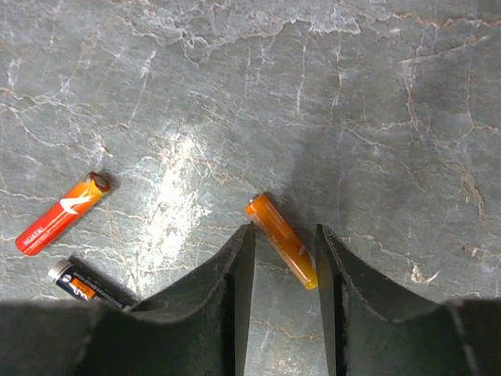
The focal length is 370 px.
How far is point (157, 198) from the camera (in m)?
0.154
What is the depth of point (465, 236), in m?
0.156
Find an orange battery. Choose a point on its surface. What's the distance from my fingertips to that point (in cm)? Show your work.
Where the fingertips would meet: pixel (283, 233), depth: about 14.9 cm
Orange battery: pixel (289, 251), depth: about 15.1 cm
Ahead = object depth - fingertip depth = 15.1 - 14.9 = 0.2 cm
Right of the fingertips: about 0.2 cm
Down from the fingertips: about 0.8 cm
Total distance = sqrt(ahead^2 + right^2 + down^2) = sqrt(0.2^2 + 0.2^2 + 0.8^2) = 0.8 cm
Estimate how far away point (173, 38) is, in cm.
14.7
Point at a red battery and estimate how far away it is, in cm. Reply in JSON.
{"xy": [62, 213], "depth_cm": 14.5}
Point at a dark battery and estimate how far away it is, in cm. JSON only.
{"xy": [86, 286], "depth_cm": 15.2}
